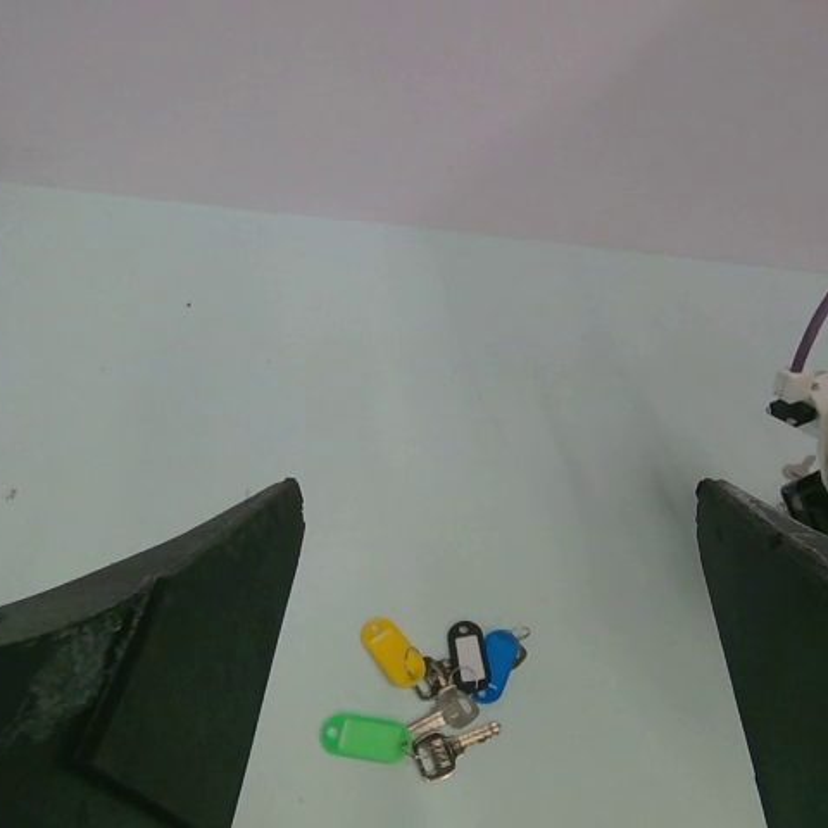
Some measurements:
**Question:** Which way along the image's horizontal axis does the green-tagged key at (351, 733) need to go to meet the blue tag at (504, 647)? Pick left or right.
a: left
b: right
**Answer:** b

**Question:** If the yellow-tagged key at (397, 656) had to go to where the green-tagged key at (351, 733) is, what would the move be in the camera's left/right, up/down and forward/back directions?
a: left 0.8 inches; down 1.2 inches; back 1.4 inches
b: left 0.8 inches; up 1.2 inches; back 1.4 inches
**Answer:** a

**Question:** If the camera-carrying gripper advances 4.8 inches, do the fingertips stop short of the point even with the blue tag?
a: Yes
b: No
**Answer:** b

